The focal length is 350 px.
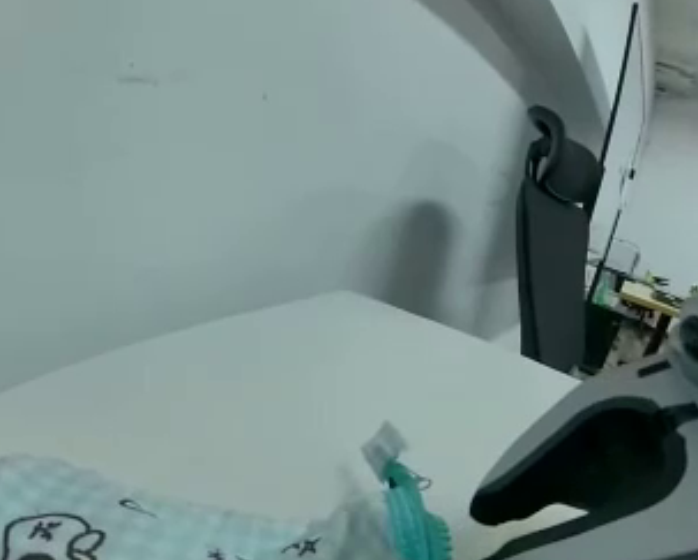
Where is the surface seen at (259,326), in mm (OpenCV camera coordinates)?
(-111, 53, 434)

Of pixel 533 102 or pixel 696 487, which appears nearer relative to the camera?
pixel 696 487

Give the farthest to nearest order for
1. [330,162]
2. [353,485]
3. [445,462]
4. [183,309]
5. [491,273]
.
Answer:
[491,273]
[330,162]
[183,309]
[445,462]
[353,485]

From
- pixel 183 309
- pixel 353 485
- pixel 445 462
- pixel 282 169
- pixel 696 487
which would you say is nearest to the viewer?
pixel 696 487

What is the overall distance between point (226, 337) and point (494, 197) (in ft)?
3.389

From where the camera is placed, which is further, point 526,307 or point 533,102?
point 533,102

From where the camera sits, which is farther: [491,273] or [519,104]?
[491,273]

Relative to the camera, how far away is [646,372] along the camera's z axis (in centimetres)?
11.5

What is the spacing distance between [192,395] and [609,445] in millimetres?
297

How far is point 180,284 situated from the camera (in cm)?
48.5

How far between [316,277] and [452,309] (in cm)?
63.0

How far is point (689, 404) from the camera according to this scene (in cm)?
8.6

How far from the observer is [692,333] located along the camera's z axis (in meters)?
0.089

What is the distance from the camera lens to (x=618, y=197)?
153.2 cm

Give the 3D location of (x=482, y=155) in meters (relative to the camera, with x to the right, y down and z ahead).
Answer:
(0.377, -0.388, 1.015)

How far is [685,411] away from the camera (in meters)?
0.086

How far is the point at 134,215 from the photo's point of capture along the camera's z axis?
42.6cm

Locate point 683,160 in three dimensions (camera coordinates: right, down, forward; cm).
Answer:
(389.8, -185.3, 322.5)

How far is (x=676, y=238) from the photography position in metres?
3.300

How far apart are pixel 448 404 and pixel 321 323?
0.219 metres

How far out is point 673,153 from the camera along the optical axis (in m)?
3.298

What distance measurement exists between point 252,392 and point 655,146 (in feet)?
17.439

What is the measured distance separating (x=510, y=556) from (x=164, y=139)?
52.3 cm
